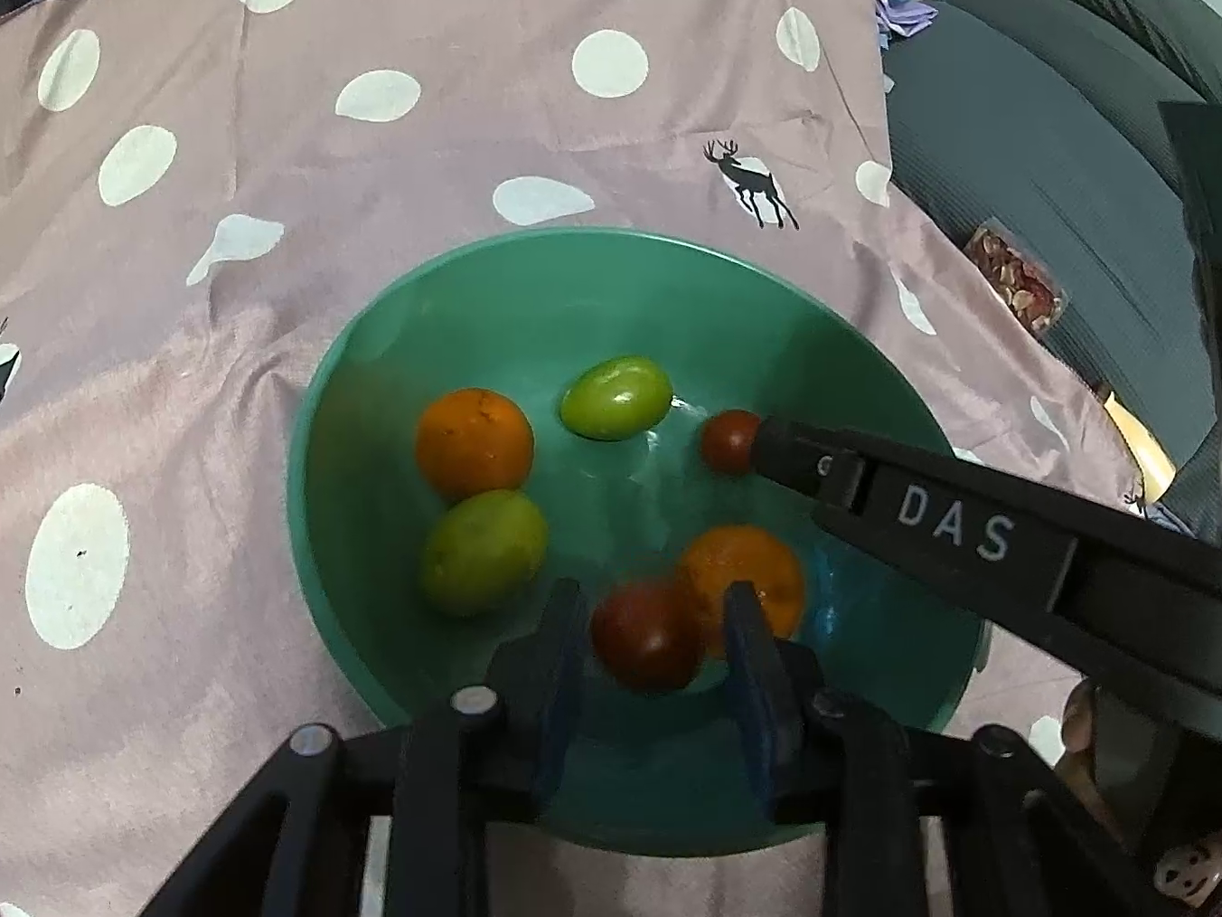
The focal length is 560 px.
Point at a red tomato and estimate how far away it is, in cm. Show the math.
Position in the image: (728, 439)
Edge pixels: (721, 473), (734, 410)
Span in the image = √((734 − 721)² + (473 − 410)²) = 64 px
Real span ≈ 2.7 cm
Distance = focal length × real span / span in the image = 560 × 2.7 / 64 = 23.6 cm
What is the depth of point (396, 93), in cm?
31.9
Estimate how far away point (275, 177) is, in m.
0.258
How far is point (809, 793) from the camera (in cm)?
6.2
